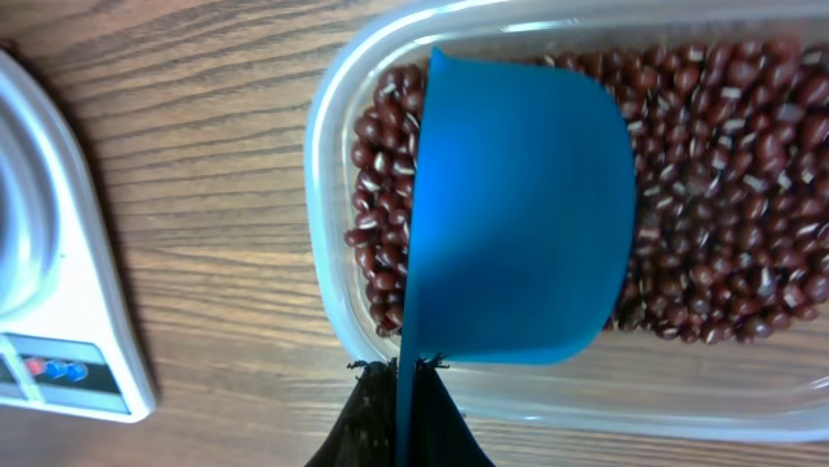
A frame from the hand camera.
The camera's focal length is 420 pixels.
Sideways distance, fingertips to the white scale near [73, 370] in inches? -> Left: 7.6 inches.
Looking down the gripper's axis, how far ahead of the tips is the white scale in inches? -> 4.3 inches.
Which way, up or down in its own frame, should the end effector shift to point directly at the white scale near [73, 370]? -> Down.
